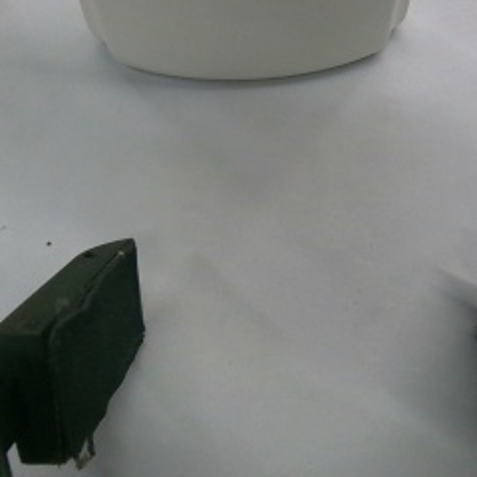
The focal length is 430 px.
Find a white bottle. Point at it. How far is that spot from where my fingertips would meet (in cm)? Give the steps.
Where the fingertips would meet: at (307, 263), depth ≈ 11.2 cm
White bottle: at (193, 38), depth ≈ 12.6 cm
Ahead = object depth - fingertip depth = 12.6 - 11.2 = 1.4 cm
Right of the fingertips ≈ -3.2 cm
Down from the fingertips ≈ -6.5 cm
Straight-line distance = √(ahead² + right² + down²) = √(1.4² + (-3.2)² + (-6.5)²) = 7.4 cm
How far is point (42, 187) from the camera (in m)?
0.120
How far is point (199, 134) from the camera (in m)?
0.129
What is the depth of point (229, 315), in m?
0.103
